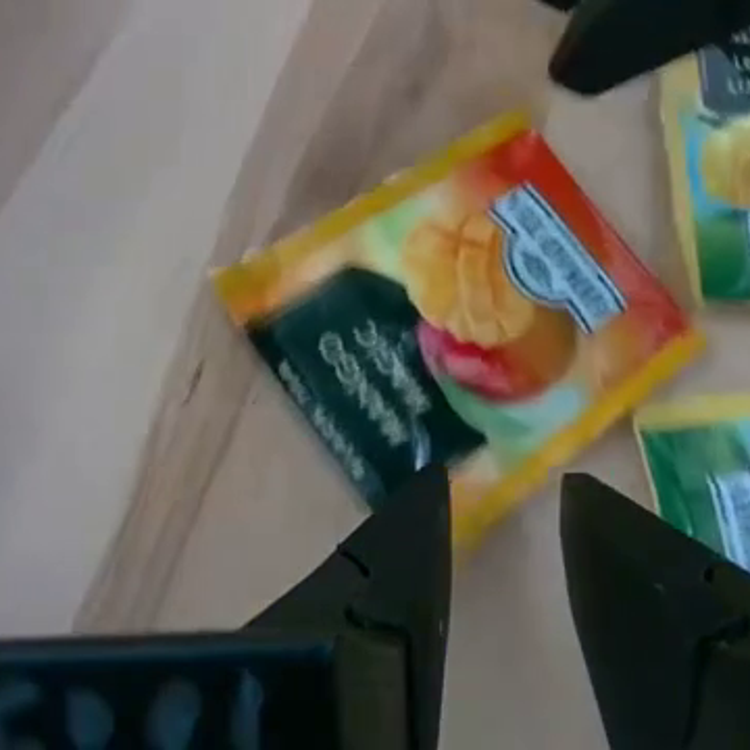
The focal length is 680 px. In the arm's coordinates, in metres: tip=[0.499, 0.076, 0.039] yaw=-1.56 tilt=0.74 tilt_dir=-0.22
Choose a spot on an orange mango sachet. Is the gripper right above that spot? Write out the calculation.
Orange mango sachet: pixel (461, 332)
Spot straight below the gripper: (494, 513)
Offset right in the image ≈ -0.007 m
Offset up in the image ≈ 0.034 m
Image right, in the arm's axes = (cos(yaw), sin(yaw)) = (cos(-1.56), sin(-1.56)) = (0.011, -1.000)
Image up, in the arm's axes = (-sin(yaw), cos(yaw)) = (1.000, 0.011)
Move = offset right × image right + offset up × image up = -0.007 × (0.011, -1.000) + 0.034 × (1.000, 0.011) = (0.034, 0.007) m
Goal = tip + move = (0.499, 0.076) + (0.034, 0.007) = (0.533, 0.083) m
Length of the move = √(0.034² + 0.007²) = 0.035 m
Lined up (within 0.02 m)? 0.035 ≥ 0.02, so no
